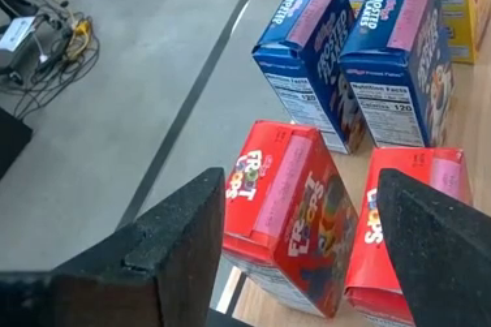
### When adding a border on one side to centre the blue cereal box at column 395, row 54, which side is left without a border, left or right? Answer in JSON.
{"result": "left"}

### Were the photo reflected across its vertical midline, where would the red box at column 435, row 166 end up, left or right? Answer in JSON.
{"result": "left"}

